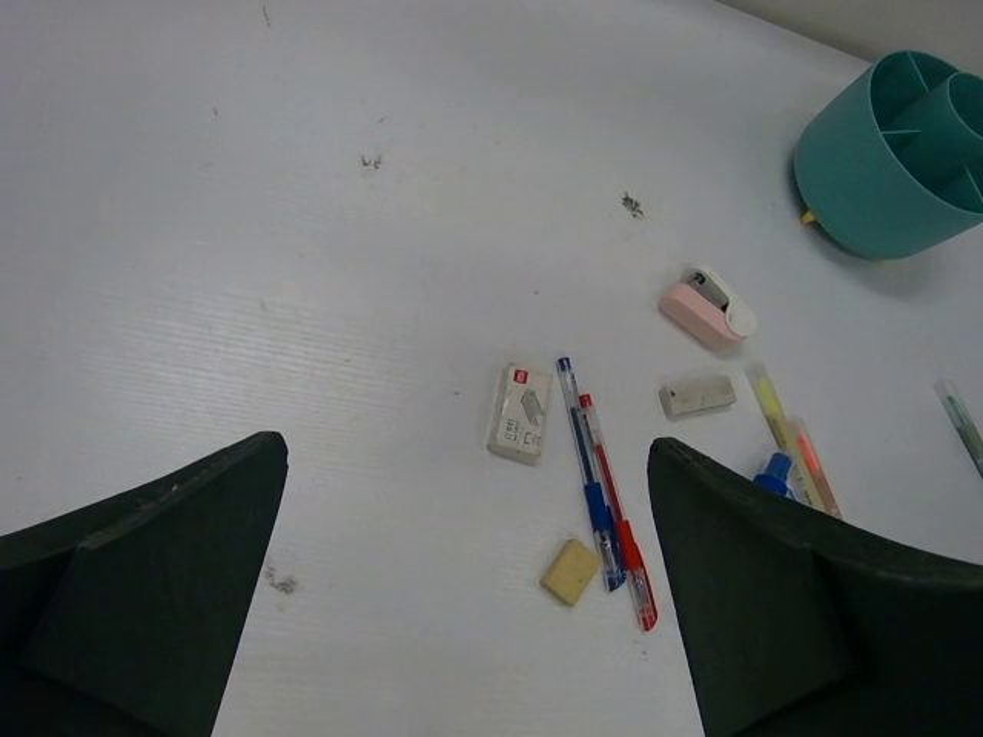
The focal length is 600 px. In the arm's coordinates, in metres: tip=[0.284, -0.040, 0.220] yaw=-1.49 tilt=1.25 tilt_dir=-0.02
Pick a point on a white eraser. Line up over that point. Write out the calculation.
White eraser: pixel (524, 392)
Where the gripper would land: (364, 530)
Gap right in the image ≈ 0.089 m
Gap up in the image ≈ 0.085 m
Image right, in the arm's axes = (cos(yaw), sin(yaw)) = (cos(-1.49), sin(-1.49)) = (0.081, -0.997)
Image up, in the arm's axes = (-sin(yaw), cos(yaw)) = (0.997, 0.081)
Move = gap right × image right + gap up × image up = 0.089 × (0.081, -0.997) + 0.085 × (0.997, 0.081) = (0.092, -0.082) m
Target = tip + move = (0.284, -0.040) + (0.092, -0.082) = (0.376, -0.122) m
Length of the move = √(0.092² + (-0.082)²) = 0.123 m
Already lined up (within 0.02 m)? 0.123 ≥ 0.02, so no
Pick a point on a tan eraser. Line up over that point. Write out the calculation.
Tan eraser: pixel (575, 567)
Where the gripper would land: (364, 530)
Gap right in the image ≈ 0.123 m
Gap up in the image ≈ -0.018 m
Image right, in the arm's axes = (cos(yaw), sin(yaw)) = (cos(-1.49), sin(-1.49)) = (0.081, -0.997)
Image up, in the arm's axes = (-sin(yaw), cos(yaw)) = (0.997, 0.081)
Move = gap right × image right + gap up × image up = 0.123 × (0.081, -0.997) + (-0.018) × (0.997, 0.081) = (-0.008, -0.124) m
Target = tip + move = (0.284, -0.040) + (-0.008, -0.124) = (0.276, -0.164) m
Length of the move = √((-0.008)² + (-0.124)²) = 0.124 m
Already lined up (within 0.02 m)? 0.124 ≥ 0.02, so no
